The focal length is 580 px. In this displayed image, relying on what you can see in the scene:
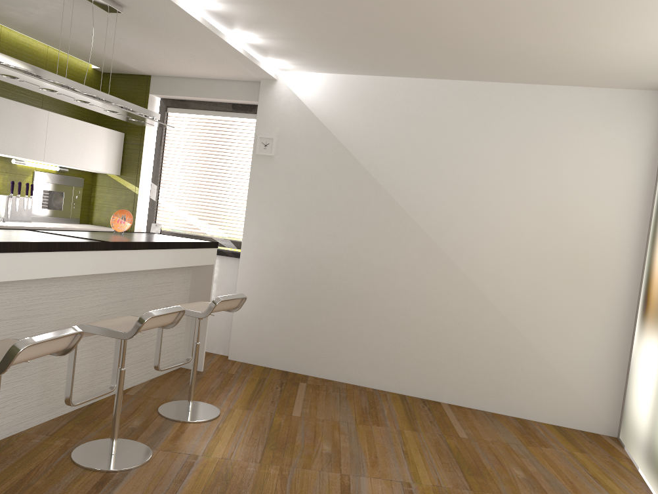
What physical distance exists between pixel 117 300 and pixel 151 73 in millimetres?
2723

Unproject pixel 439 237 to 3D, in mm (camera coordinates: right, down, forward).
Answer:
(948, -79, 5008)

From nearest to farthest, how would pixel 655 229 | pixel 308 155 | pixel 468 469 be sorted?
pixel 468 469
pixel 655 229
pixel 308 155

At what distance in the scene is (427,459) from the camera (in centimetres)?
370

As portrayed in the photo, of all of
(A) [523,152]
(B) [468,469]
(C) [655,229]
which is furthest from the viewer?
(A) [523,152]

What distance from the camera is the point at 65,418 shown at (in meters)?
3.63

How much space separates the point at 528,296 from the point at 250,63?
120 inches

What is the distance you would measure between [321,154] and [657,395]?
3218 millimetres

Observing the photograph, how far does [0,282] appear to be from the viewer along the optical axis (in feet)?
10.1

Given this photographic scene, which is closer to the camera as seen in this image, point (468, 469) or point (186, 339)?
point (468, 469)

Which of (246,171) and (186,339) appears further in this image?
(246,171)

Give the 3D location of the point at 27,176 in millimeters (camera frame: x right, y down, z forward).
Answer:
(-2715, -637, 5224)

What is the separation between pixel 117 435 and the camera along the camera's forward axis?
126 inches

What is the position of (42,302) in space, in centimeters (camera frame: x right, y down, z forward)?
(-167, 33, 339)

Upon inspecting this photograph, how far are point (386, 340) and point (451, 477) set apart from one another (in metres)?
1.76

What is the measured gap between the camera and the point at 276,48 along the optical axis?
469 cm

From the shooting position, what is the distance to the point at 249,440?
144 inches

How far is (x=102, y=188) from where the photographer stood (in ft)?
19.8

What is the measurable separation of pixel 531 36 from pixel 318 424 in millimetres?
2951

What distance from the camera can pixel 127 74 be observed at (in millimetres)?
5953

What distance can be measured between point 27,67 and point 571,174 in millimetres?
3948

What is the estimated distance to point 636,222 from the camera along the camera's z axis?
181 inches
